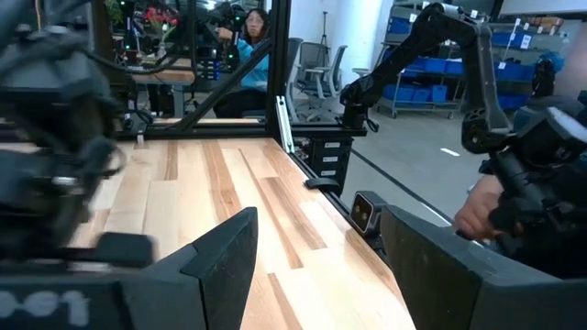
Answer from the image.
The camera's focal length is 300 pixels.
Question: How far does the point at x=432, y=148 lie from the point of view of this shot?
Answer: 3.71 metres

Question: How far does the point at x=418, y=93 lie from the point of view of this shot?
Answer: 5.02 metres

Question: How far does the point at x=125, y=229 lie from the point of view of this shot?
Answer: 0.37 metres

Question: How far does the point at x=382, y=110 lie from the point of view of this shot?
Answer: 5.12 metres

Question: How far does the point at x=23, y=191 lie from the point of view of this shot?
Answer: 0.18 metres

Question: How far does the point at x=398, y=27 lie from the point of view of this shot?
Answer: 4.62 metres

